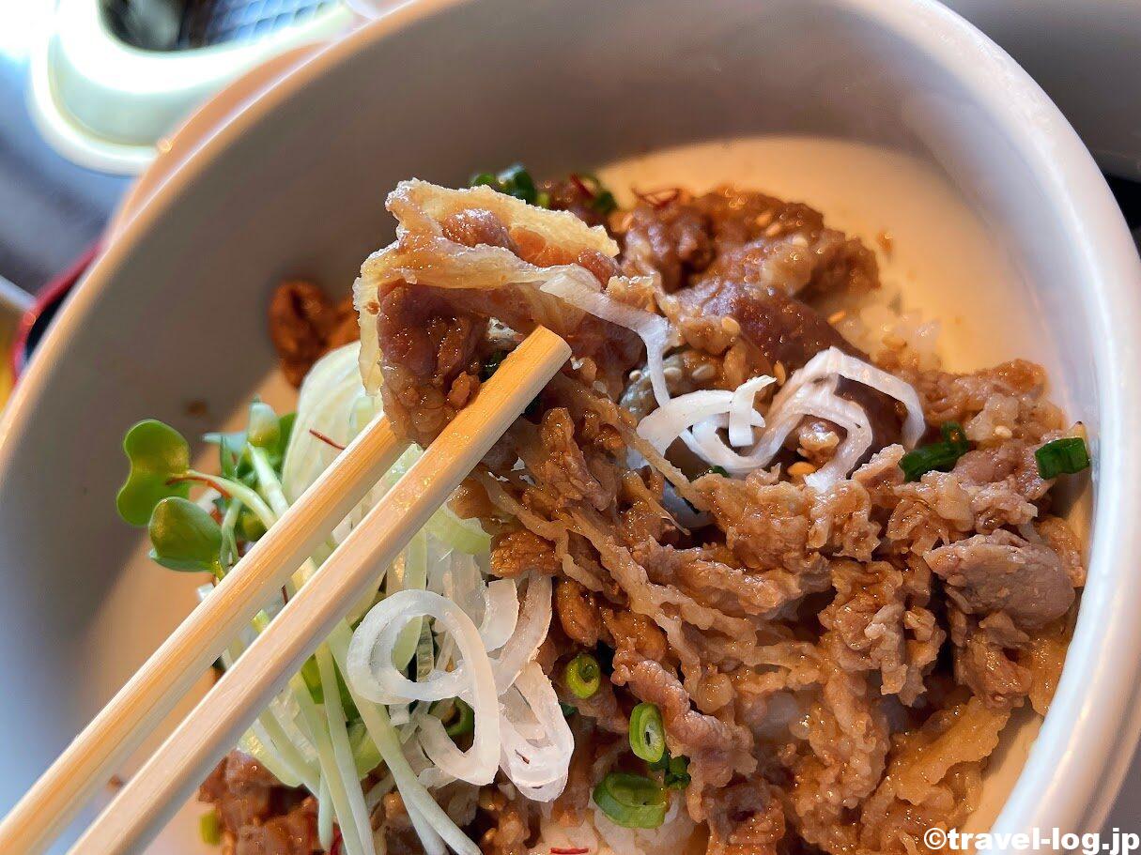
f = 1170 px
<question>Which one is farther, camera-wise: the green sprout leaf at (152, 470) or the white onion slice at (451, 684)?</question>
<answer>The green sprout leaf</answer>
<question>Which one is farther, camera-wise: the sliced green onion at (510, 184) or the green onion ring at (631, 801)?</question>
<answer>The sliced green onion</answer>
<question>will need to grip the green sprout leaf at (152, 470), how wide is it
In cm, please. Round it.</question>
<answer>1 cm</answer>
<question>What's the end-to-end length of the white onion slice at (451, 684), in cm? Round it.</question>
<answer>2 cm</answer>
